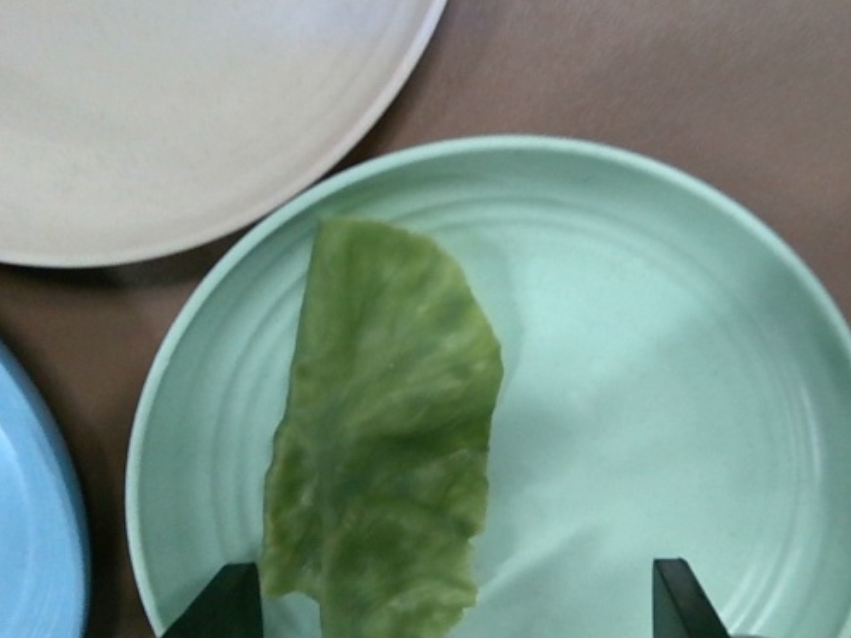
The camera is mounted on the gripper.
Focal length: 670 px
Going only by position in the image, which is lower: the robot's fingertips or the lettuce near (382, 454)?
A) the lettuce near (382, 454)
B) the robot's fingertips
B

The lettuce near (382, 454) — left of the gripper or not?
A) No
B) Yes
B

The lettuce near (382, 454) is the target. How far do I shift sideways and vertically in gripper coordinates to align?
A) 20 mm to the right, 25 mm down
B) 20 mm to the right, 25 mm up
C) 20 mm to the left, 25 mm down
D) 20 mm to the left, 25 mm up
D

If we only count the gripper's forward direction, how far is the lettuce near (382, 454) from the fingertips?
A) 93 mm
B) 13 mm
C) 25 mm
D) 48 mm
B

